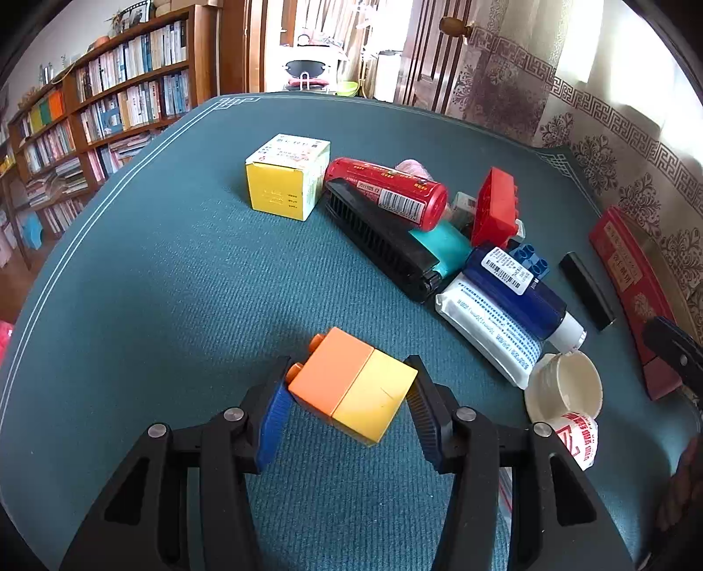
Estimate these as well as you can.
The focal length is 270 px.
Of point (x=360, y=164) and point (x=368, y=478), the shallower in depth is point (x=368, y=478).
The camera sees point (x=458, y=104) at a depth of 42cm.
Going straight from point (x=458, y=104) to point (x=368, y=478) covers 61cm.
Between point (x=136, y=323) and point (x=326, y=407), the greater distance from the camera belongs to point (x=136, y=323).
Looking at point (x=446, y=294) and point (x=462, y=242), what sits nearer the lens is point (x=446, y=294).
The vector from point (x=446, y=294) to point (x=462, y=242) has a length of 5cm.
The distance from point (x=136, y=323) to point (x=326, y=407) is 13cm.
